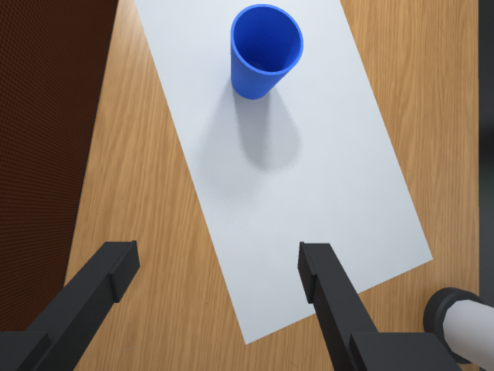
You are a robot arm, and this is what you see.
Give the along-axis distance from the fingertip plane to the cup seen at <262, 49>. Around 26.1cm
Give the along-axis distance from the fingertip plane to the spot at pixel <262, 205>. Around 20.6cm
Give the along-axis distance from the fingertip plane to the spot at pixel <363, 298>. Around 17.5cm
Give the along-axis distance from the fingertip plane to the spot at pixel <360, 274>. Around 18.7cm
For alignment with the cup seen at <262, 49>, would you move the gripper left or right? Right
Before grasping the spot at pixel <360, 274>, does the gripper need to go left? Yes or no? No
